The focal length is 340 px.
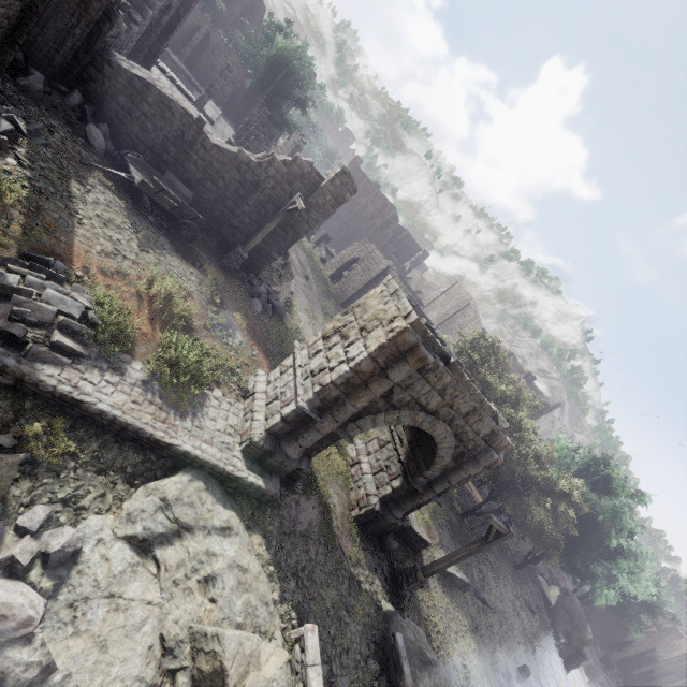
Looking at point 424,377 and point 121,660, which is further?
point 424,377

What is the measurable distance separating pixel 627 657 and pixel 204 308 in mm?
81737

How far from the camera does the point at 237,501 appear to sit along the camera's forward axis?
909cm

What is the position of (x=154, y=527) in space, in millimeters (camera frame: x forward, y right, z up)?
(7020, -3872, -3762)

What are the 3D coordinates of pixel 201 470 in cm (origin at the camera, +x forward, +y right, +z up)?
(845, -350, -313)

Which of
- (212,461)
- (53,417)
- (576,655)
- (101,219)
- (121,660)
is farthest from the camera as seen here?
(576,655)

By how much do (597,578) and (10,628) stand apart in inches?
1408

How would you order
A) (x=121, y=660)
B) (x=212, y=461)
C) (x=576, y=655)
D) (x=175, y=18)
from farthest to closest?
(x=576, y=655) → (x=175, y=18) → (x=212, y=461) → (x=121, y=660)

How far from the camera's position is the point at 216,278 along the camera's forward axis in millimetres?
14164

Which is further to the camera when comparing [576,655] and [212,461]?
[576,655]

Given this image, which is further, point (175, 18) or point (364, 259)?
point (364, 259)

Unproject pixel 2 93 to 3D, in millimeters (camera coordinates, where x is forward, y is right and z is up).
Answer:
(9477, -9403, 6885)

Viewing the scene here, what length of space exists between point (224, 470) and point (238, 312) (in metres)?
6.83

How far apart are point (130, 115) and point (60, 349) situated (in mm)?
11038

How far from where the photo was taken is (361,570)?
1170 centimetres

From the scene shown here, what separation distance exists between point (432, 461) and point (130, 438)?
8.97 m

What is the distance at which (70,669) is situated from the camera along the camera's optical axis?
5227 mm

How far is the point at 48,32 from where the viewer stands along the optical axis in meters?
10.7

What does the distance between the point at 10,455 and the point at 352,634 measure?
9.11m

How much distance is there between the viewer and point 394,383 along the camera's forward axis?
30.9 feet

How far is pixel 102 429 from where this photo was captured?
7.25 meters

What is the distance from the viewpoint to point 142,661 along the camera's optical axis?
5844 mm

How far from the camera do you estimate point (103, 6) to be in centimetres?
1095
